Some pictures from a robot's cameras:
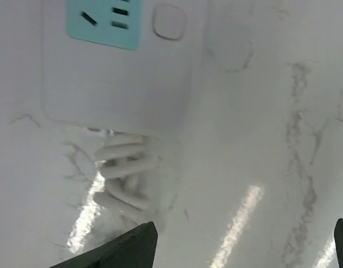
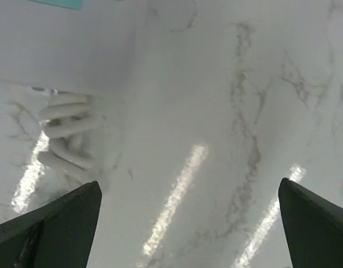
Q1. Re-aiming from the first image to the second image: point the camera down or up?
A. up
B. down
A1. B.

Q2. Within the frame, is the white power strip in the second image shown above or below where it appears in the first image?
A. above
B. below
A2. A.

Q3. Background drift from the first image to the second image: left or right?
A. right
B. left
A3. B.

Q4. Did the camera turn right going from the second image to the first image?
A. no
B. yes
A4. A.

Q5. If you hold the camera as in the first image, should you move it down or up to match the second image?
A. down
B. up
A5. A.

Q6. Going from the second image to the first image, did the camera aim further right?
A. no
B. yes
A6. A.

